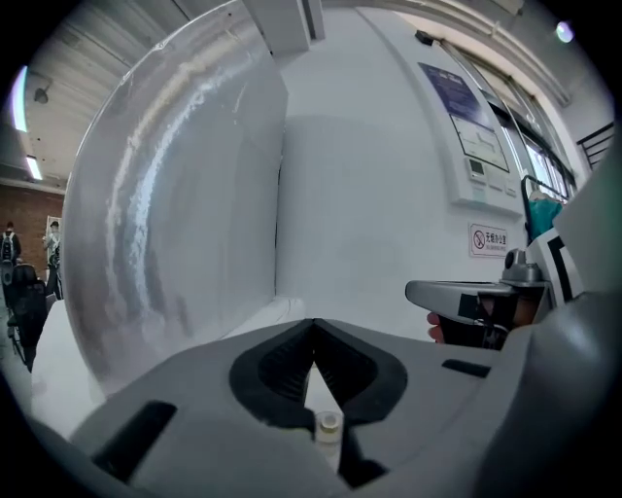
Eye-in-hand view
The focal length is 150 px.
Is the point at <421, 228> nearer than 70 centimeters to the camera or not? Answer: Yes.
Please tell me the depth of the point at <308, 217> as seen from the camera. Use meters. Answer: Roughly 0.426 meters from the viewpoint.
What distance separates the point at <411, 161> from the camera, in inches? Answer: That's 15.1 inches.
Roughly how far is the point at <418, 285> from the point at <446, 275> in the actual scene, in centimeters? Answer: Somewhere around 38.0 centimeters.
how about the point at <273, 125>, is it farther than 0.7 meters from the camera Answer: No.
